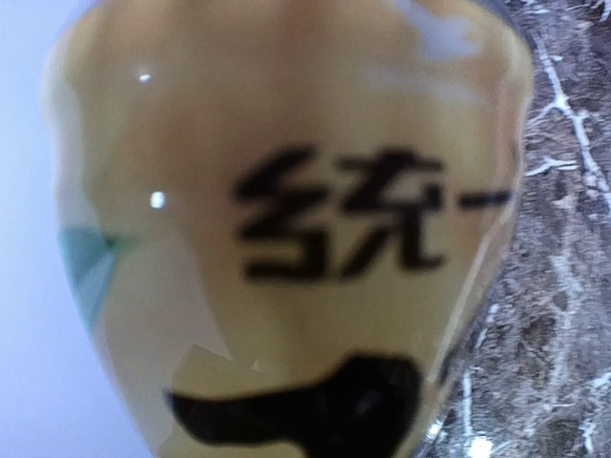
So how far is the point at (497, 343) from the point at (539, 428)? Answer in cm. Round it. roughly 9 centimetres
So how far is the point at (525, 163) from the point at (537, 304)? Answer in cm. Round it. roughly 13 centimetres
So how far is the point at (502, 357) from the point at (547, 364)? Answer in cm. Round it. roughly 4 centimetres
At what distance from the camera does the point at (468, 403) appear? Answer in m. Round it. The camera is 0.24 metres from the point at (468, 403).
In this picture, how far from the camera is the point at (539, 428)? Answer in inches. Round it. Somewhere near 7 inches.
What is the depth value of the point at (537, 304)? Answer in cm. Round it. Roughly 22 centimetres.
